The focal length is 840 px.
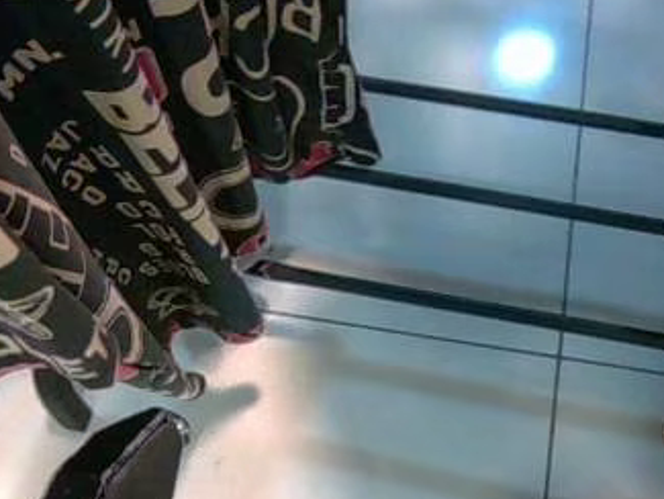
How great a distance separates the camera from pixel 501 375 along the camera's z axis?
78.9 cm

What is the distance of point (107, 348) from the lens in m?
0.422

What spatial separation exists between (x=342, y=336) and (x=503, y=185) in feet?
0.766

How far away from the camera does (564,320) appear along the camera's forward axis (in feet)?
2.633

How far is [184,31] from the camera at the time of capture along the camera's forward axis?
446 millimetres

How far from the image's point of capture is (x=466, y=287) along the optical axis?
0.829 meters

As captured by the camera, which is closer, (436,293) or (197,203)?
(197,203)

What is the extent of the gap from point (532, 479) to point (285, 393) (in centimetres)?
24.7

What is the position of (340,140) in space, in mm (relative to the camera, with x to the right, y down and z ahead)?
(7, -90, 707)

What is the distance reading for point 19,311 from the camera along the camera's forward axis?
343 millimetres

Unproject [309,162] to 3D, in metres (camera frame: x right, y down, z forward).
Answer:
(-0.019, -0.072, 0.716)

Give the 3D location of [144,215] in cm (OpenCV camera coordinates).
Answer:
(-10.7, -1.8, 48.7)

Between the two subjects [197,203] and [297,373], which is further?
[297,373]

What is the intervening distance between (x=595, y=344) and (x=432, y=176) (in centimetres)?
24.4

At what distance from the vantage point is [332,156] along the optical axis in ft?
2.371

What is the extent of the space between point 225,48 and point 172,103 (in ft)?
0.213

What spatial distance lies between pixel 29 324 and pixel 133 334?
0.443 feet

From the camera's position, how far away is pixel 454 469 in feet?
2.465

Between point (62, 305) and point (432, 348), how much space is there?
1.643ft

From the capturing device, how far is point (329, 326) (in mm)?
831

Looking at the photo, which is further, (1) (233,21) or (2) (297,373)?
(2) (297,373)
